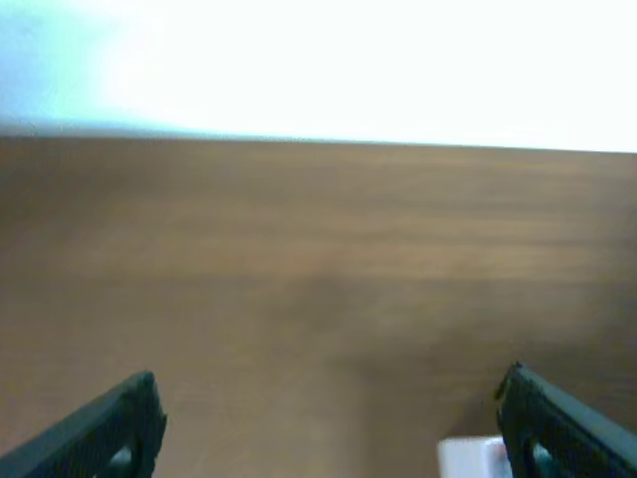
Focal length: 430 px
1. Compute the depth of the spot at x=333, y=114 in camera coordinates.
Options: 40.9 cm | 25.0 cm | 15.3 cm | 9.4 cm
40.9 cm
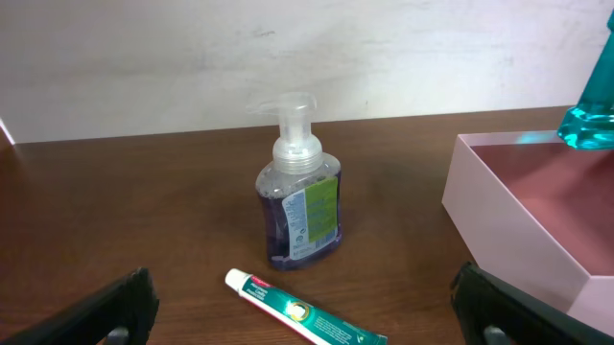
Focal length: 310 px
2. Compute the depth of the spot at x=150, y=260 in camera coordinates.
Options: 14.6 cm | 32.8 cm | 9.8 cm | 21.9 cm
32.8 cm
